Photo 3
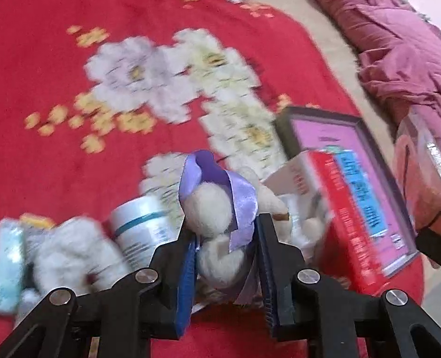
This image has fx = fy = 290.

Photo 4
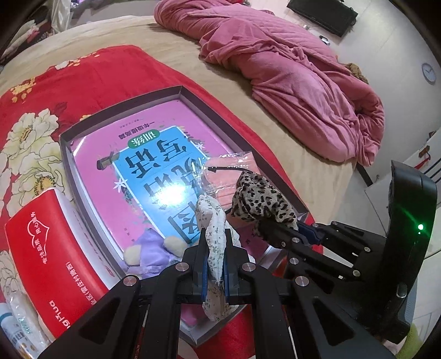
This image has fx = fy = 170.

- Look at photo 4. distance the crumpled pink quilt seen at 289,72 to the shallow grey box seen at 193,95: 24.1 centimetres.
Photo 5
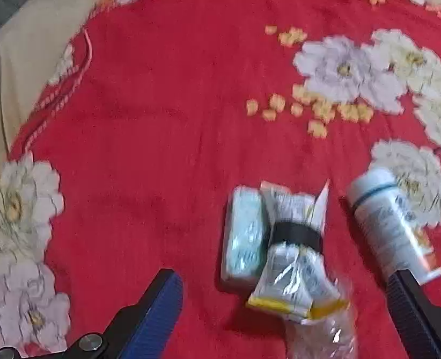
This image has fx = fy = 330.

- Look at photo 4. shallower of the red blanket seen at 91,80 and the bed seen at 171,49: The red blanket.
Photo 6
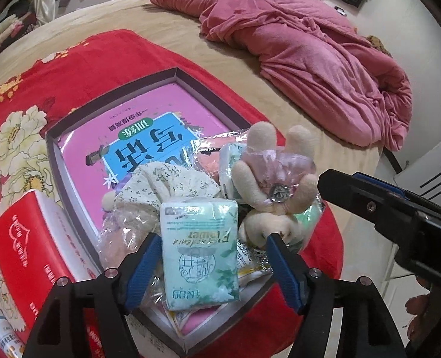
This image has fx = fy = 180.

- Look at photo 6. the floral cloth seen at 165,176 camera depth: 13.7 centimetres.
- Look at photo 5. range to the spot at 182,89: 37.0 centimetres.
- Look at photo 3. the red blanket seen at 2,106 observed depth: 24.4 centimetres.
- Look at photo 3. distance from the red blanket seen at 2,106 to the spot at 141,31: 25.4 centimetres.
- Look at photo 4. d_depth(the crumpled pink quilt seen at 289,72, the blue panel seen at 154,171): 9.6 centimetres.
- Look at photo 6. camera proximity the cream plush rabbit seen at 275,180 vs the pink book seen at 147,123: The cream plush rabbit.
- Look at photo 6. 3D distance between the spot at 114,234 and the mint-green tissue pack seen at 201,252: 6.7 centimetres.
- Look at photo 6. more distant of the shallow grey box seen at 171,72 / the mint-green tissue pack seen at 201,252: The shallow grey box.
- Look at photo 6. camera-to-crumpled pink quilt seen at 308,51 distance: 27.6 centimetres.
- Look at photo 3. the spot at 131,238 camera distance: 23.1 centimetres.
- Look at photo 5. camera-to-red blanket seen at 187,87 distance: 37.2 centimetres.
